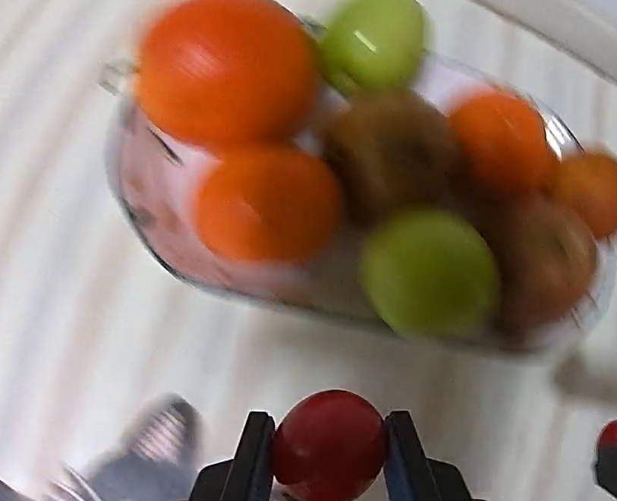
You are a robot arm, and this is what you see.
larger camera distance point (612,433) or point (121,231) - Point (121,231)
larger camera distance point (116,122) or point (102,363) - Point (116,122)
larger camera distance point (544,169) or point (432,94) - Point (432,94)
point (612,433) / point (121,231) distance - 25.8 cm
depth reading for point (406,358) - 23.9 cm
straight-line distance point (432,94) to point (116,122) - 18.6 cm
range point (102,363) to point (544,169) - 25.0 cm
